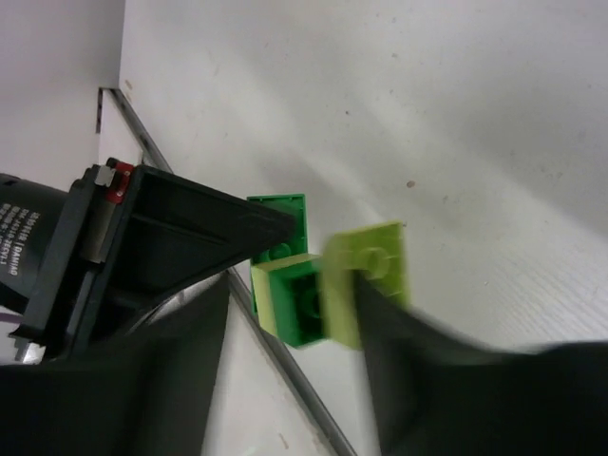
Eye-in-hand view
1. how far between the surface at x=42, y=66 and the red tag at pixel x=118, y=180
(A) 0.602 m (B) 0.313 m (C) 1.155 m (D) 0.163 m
(A) 0.602 m
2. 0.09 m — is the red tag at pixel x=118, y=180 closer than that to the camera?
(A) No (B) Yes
(A) No
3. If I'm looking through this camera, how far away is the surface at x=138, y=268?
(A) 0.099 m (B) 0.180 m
(B) 0.180 m
